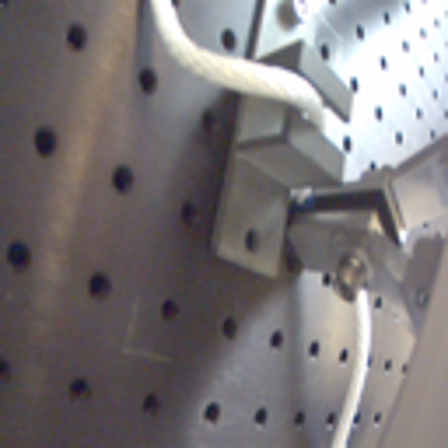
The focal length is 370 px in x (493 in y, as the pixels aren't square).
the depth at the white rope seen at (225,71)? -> 9.4cm
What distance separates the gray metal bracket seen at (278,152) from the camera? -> 11.5cm
